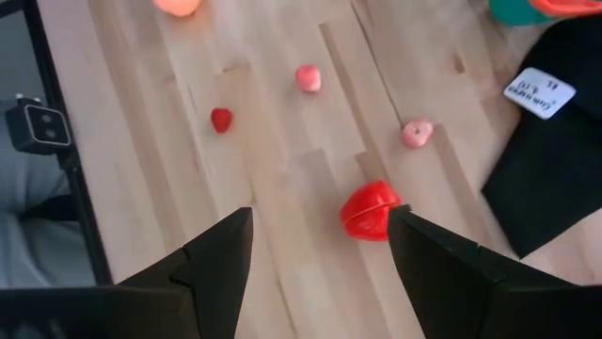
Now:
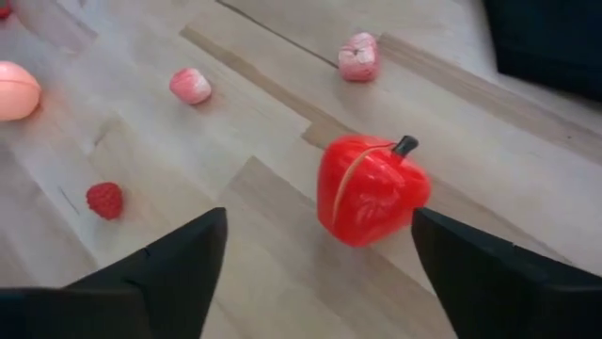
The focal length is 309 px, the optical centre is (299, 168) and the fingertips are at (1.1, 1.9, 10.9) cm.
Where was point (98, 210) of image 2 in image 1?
[215, 125]
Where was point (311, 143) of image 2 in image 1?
[358, 163]
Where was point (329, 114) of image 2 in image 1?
[379, 152]
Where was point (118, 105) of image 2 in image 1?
[252, 54]
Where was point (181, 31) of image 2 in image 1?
[320, 24]
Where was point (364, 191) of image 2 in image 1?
[372, 218]
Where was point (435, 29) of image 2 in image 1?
[469, 141]
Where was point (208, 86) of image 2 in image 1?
[319, 85]
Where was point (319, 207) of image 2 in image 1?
[344, 209]
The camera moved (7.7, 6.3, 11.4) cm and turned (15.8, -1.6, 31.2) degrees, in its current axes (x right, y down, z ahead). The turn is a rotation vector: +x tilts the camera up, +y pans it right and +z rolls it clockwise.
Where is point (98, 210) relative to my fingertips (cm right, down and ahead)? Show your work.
Same point in image 1: (215, 125)
Lens distortion: small
Corrected for the turn = (215, 125) rotated by (-15.8, 1.6, -31.2) degrees = (235, 255)
Parallax in x = 235 − 98 = 137 px
Pixels from centre = 235 − 299 = -64 px
Depth = (focal length × move right − pixels from centre × move ahead) / parallax = (309 × 7.7 − (-64) × 11.4) / 137 = (2379.3 − (-729.6)) / 137 = 3108.9 / 137 = 22.7 cm
Right of the camera ≈ -15.0 cm
Down from the camera ≈ 3.1 cm
From the fingertips = (right, down, depth) − fingertips = (-15.0, 3.1, 22.7) − (1.1, 1.9, 10.9) = (-16.1, 1.2, 11.8) cm
Is that point where the fingertips would close? no
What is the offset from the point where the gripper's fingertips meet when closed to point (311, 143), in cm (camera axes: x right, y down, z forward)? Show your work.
Same point in image 1: (358, 163)
Lens distortion: small
Corrected for the turn = (358, 163) rotated by (-15.8, 1.6, -31.2) degrees = (379, 212)
Parallax in y = 212 − 143 = 69 px
Pixels from centre = 212 − 168 = 44 px
Depth = (focal length × move down − pixels from centre × move ahead) / parallax = (309 × 6.3 − 44 × 11.4) / 69 = (1946.7 − 501.6) / 69 = 1445.1 / 69 = 20.9 cm
Right of the camera = (x − centre x) × depth / focal length = (311 − 299) × 20.9 / 309 = 0.8 cm
Down from the camera = (y − centre y) × depth / focal length = (143 − 168) × 20.9 / 309 = -1.7 cm
From the fingertips = (right, down, depth) − fingertips = (0.8, -1.7, 20.9) − (1.1, 1.9, 10.9) = (-0.3, -3.6, 10.0) cm
Is that point where the fingertips would close? no
